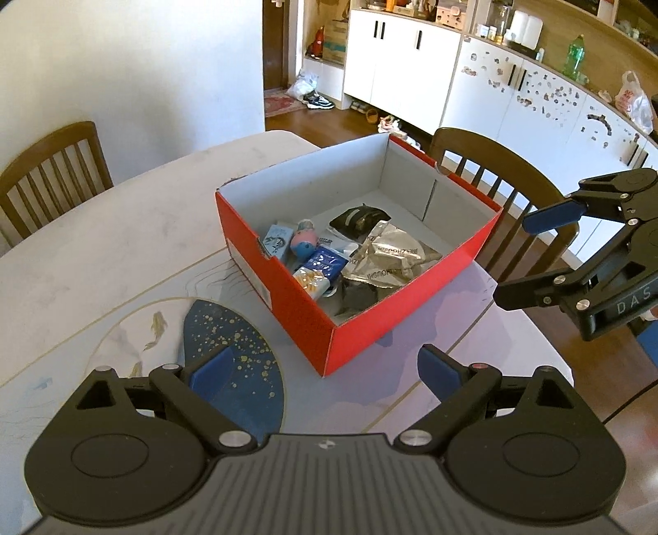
estimated 3D distance, the red box seen at (x=288, y=296) to the table seen at (x=123, y=231) (cm):
33.4
estimated depth of the table seen at (x=123, y=231) (cm):
40.8
viewer distance to the red box seen at (x=288, y=296) (cm):
26.4
the spot at pixel (x=526, y=179) or the spot at pixel (x=511, y=42) nearer camera:
spot at pixel (x=526, y=179)
